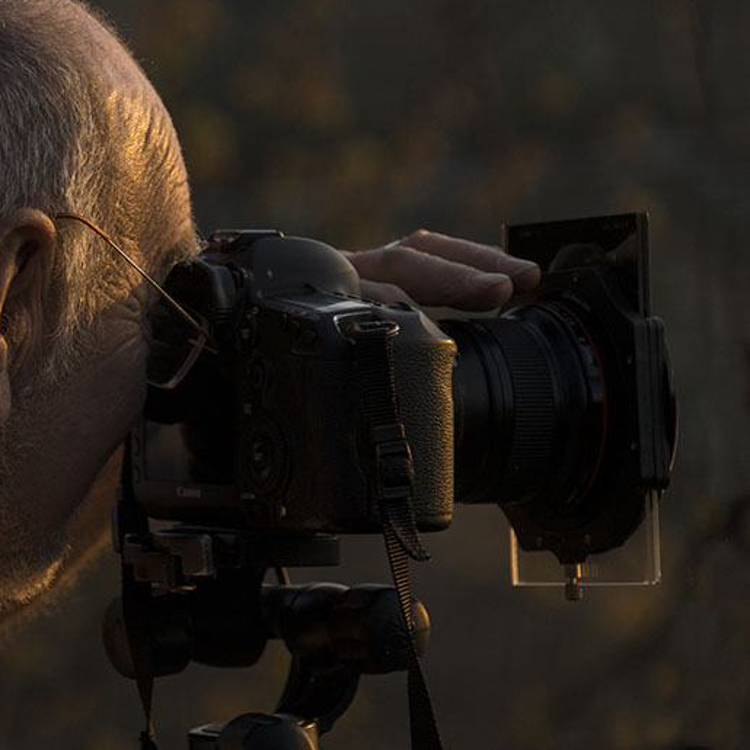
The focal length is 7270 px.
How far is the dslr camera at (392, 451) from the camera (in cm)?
279.2
